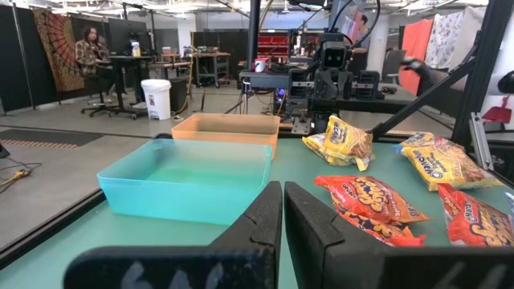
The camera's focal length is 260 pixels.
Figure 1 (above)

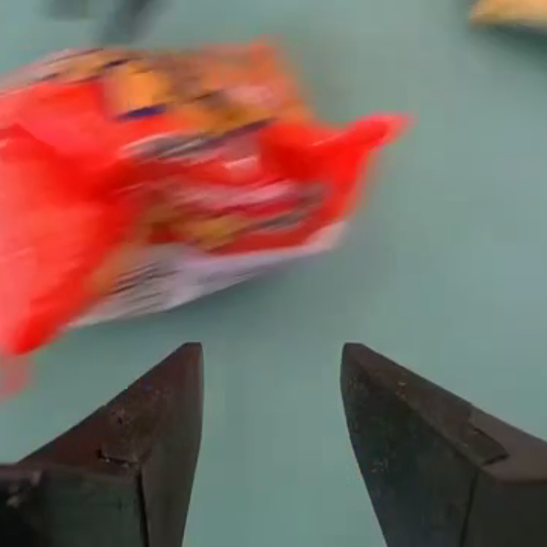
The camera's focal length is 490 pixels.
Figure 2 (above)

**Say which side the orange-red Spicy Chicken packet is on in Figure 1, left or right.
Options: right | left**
right

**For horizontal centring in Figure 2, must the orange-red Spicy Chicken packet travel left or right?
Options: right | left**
right

